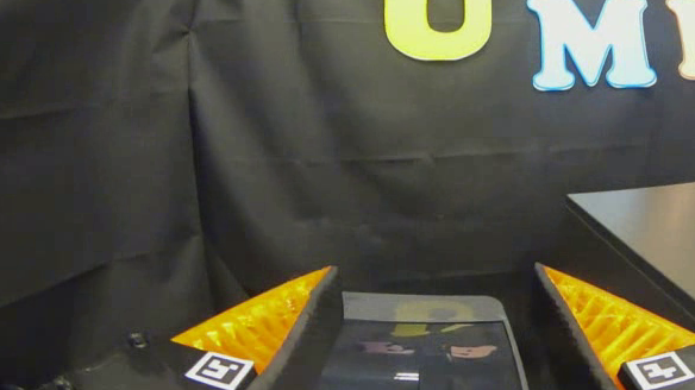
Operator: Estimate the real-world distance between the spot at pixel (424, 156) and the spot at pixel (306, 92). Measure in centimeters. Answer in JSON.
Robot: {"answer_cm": 34.1}
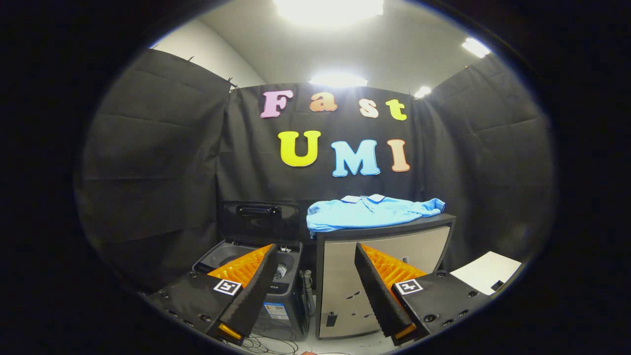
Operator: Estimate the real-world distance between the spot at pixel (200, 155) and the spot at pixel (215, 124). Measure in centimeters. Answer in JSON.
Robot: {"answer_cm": 33.3}
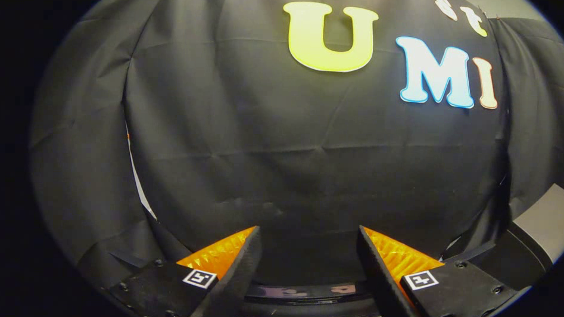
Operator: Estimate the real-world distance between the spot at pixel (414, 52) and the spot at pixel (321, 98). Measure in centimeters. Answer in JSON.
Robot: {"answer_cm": 41.3}
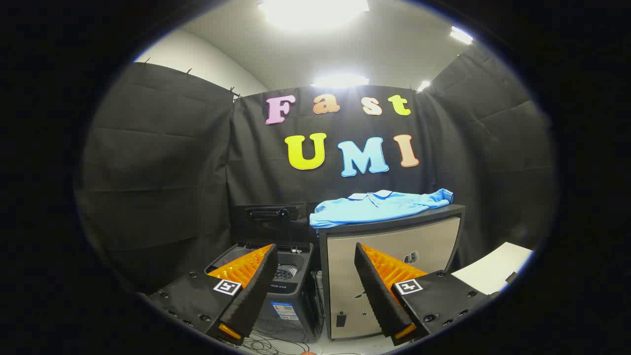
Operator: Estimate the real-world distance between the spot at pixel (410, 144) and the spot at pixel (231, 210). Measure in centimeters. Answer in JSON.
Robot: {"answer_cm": 152.8}
